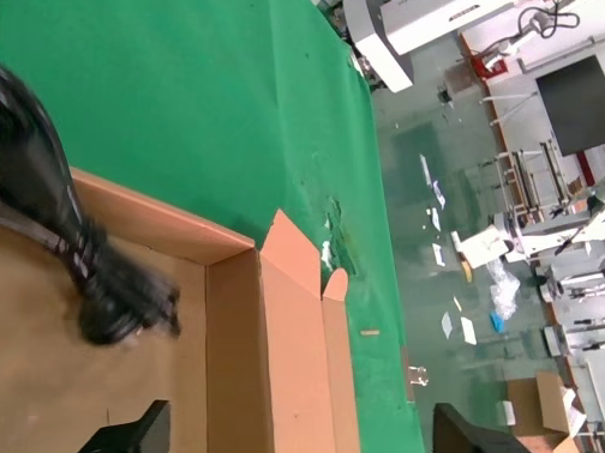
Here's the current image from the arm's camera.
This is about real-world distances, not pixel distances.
The distance separating pixel (165, 144) and pixel (599, 6) is roughly 697 cm.
The distance separating pixel (108, 13) and pixel (173, 11) is roughly 8 cm.
The distance separating pixel (22, 302) and pixel (168, 79) is roughly 23 cm.
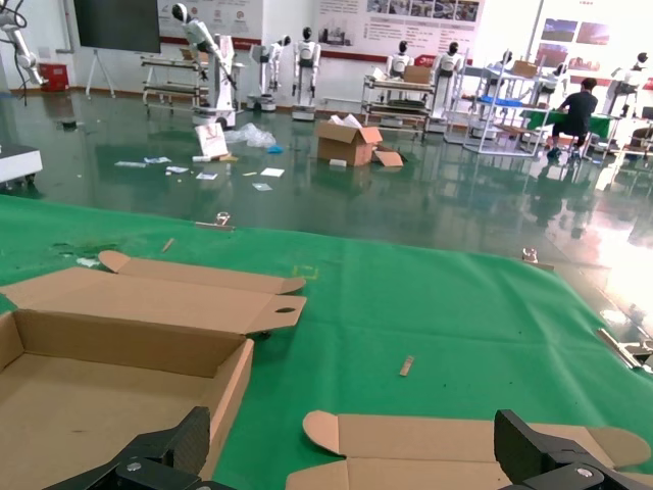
The distance separating pixel (66, 379) and pixel (32, 110) is roughly 597 cm.
The distance separating pixel (582, 427) and pixel (44, 402) is roughly 50 cm.
The distance separating pixel (522, 393) and pixel (633, 341) is roughly 22 cm.
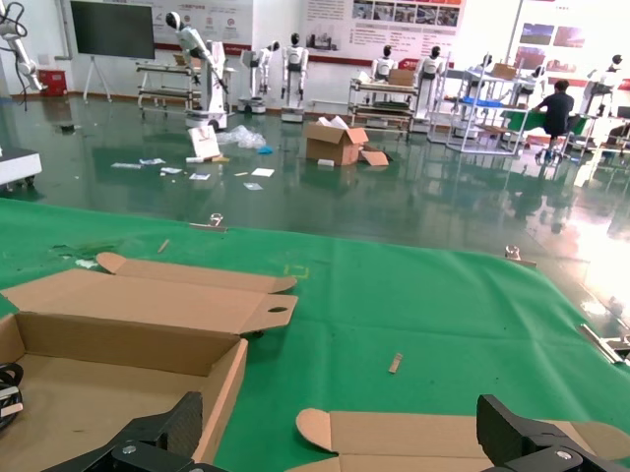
The distance separating pixel (307, 415) and pixel (118, 291) is roughly 29 cm.
The distance separating pixel (490, 37) and pixel (472, 122) is roughly 126 cm.
The distance separating pixel (101, 177) and pixel (298, 208) is roughly 172 cm.
